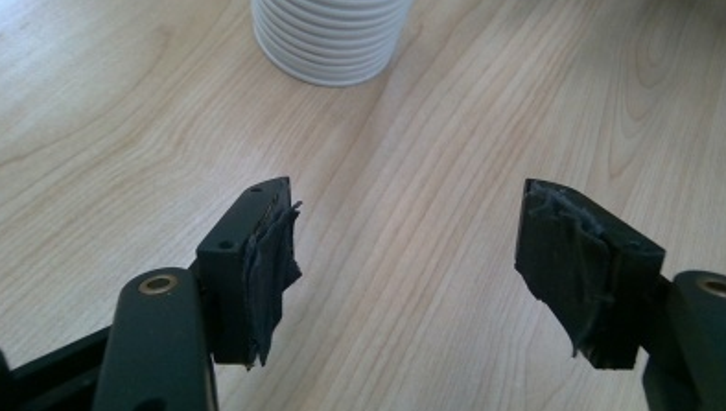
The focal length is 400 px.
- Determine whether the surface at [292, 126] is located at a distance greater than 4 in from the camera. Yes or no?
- yes
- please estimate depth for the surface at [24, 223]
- 145 mm
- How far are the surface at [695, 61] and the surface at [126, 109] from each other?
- 331 mm
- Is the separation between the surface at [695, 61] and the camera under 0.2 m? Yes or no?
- no
